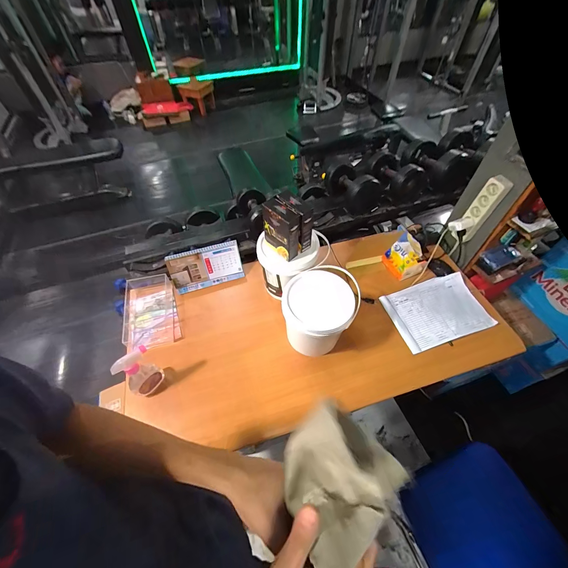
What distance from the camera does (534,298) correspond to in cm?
128.6

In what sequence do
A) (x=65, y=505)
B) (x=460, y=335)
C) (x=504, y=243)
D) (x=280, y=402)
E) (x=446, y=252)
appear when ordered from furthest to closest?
(x=446, y=252)
(x=504, y=243)
(x=460, y=335)
(x=280, y=402)
(x=65, y=505)

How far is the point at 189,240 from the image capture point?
1117 mm

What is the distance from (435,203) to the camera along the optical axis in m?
1.813

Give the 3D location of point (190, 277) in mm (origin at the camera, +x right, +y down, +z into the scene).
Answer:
(-343, -25, 1004)

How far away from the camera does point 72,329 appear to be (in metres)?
1.979

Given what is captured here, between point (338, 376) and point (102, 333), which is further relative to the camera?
point (102, 333)

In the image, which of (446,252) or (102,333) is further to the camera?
(102,333)

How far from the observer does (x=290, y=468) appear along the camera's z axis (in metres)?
0.311

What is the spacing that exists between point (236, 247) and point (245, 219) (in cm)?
22.5

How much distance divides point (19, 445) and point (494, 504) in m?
1.245

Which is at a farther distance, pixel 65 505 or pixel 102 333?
pixel 102 333

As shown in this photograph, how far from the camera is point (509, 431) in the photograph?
5.450 ft

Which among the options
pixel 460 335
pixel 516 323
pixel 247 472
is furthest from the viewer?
pixel 516 323

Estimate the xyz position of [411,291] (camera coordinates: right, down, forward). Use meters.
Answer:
(0.472, 0.027, 1.010)

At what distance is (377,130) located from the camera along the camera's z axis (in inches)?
62.08

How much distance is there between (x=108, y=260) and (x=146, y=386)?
2.168 metres

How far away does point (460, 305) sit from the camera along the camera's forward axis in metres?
0.977

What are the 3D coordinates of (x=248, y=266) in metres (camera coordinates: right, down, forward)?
(-0.145, -0.072, 1.099)

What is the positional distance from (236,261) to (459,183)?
113.5 centimetres

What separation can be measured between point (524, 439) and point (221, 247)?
2043 mm

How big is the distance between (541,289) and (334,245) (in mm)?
988

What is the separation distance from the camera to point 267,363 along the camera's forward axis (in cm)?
83.8
